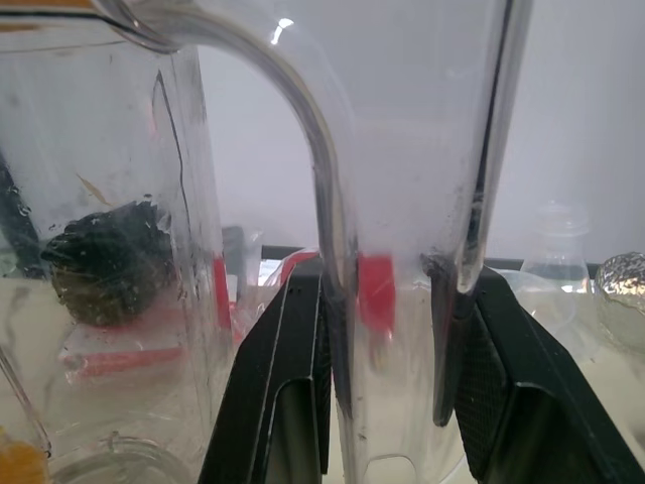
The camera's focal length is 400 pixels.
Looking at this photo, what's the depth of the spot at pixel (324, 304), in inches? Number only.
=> 2.8
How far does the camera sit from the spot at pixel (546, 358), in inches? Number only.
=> 2.4
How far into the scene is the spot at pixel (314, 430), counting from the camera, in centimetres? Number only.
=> 6.5
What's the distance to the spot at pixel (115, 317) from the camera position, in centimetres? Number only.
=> 15.2
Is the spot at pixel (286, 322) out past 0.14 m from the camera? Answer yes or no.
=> no
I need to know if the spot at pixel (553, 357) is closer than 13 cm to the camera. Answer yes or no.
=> yes
